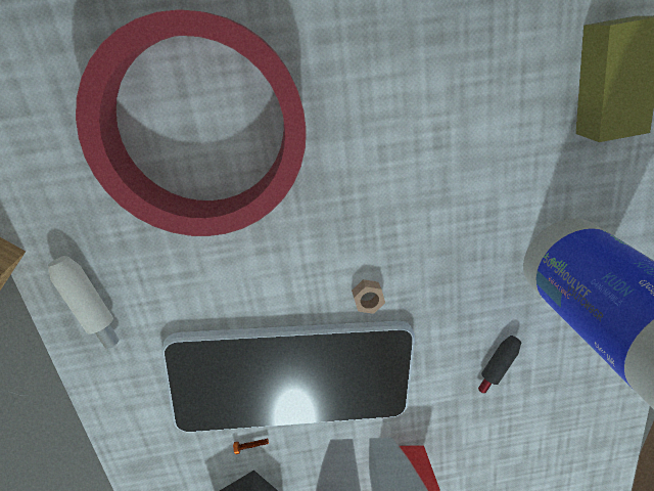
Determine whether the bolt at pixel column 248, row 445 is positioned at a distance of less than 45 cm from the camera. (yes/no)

yes

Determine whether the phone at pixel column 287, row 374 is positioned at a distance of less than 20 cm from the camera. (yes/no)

no

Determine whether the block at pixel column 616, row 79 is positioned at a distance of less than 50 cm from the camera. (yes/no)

yes

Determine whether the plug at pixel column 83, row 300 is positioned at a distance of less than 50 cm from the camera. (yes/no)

yes

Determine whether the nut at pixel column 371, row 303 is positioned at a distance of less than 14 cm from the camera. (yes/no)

no

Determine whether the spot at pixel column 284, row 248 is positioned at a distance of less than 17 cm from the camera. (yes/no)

no

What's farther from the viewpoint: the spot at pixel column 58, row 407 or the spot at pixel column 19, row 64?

the spot at pixel column 58, row 407

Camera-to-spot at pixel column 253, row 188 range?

23.3 cm

